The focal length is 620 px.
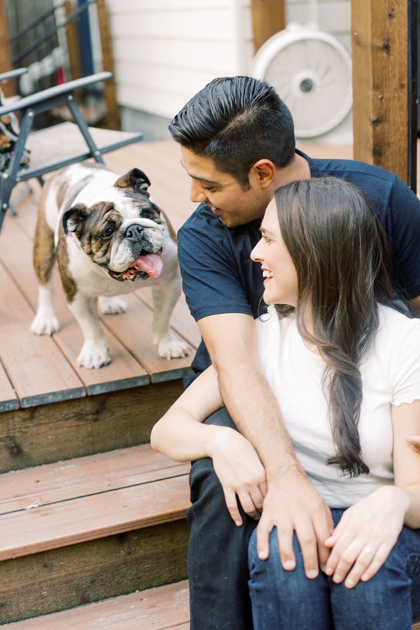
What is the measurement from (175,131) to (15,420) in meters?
1.15

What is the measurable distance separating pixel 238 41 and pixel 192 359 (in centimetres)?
351

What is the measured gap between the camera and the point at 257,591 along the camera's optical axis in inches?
49.0

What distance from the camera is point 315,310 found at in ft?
4.90

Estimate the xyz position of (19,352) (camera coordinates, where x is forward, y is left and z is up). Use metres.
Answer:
(2.54, 0.78, -0.15)

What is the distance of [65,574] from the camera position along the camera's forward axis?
1.89 m

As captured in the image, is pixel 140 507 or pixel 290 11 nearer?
pixel 140 507

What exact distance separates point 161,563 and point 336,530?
0.91 m

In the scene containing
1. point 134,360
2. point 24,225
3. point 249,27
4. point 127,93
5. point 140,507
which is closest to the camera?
point 140,507

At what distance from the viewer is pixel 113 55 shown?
7.94 metres

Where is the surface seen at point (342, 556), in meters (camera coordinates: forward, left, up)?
(1.21, -0.26, -0.47)

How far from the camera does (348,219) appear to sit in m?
1.42

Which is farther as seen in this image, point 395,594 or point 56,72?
point 56,72

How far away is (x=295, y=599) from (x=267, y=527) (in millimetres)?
141

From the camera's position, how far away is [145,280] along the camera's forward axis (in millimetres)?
2199

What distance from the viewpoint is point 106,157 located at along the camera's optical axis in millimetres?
5785

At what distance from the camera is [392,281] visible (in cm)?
172

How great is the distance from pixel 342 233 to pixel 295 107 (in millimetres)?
3867

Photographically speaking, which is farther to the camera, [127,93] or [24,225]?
[127,93]

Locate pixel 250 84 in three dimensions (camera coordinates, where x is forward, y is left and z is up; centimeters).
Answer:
(165, -11, 61)

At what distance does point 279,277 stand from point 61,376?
1.11 metres

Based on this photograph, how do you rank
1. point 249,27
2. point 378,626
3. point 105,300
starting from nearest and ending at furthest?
point 378,626 < point 105,300 < point 249,27

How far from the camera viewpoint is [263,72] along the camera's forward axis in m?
4.73
